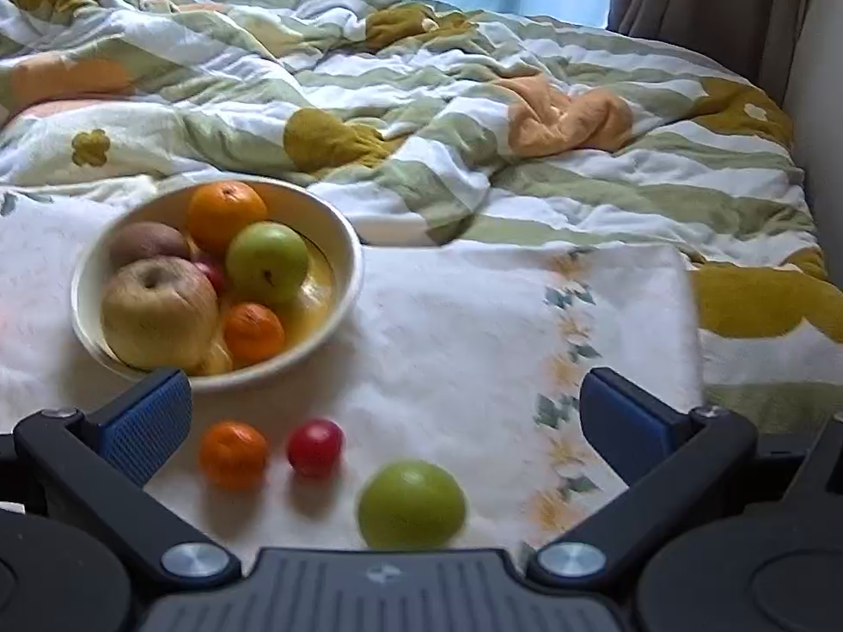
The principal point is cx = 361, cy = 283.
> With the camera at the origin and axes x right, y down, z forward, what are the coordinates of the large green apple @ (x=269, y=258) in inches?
(-2.7, 0.9, 15.5)
